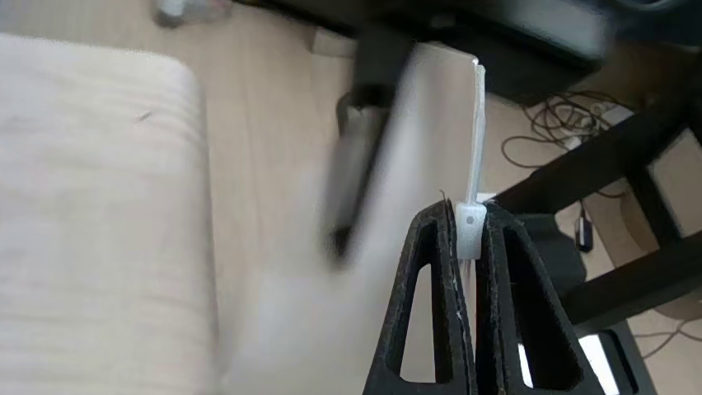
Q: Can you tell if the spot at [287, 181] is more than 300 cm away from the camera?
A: nope
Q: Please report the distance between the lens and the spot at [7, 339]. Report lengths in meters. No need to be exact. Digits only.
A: 0.29
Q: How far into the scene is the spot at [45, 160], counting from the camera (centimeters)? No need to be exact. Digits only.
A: 36
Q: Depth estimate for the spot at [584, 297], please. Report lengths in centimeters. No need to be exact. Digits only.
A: 27
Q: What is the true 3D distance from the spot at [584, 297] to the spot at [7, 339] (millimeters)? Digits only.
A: 296
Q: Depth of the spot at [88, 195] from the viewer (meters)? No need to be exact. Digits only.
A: 0.35
